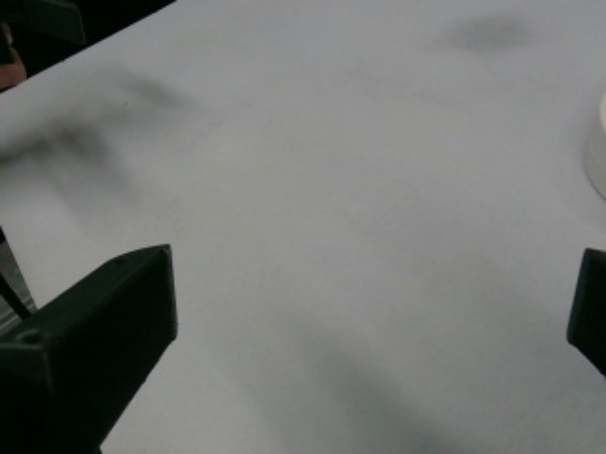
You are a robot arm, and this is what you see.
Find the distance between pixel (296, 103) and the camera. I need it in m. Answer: 0.309 m
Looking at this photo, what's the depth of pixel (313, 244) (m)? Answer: 0.218 m
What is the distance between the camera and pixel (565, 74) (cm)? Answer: 24.3 cm
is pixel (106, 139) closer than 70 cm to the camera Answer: Yes
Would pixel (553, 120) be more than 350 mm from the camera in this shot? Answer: No
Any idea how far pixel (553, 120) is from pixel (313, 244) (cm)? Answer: 15.2 cm
